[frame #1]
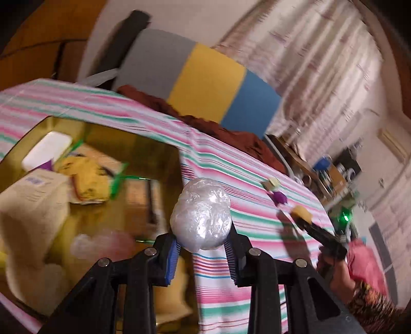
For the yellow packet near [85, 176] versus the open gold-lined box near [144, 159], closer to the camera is the yellow packet.
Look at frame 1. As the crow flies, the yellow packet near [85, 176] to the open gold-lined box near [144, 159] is 13.3 centimetres.
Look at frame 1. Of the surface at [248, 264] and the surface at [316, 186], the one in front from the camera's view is the surface at [248, 264].
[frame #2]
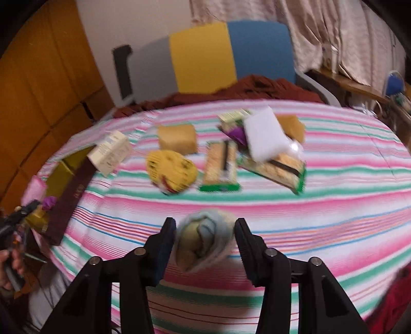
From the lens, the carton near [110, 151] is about 28.9 centimetres away.
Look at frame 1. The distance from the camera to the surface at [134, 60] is 67.7 centimetres.
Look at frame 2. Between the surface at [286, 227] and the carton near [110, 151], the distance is 34.2 centimetres.
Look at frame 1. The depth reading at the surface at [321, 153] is 145.8 centimetres.
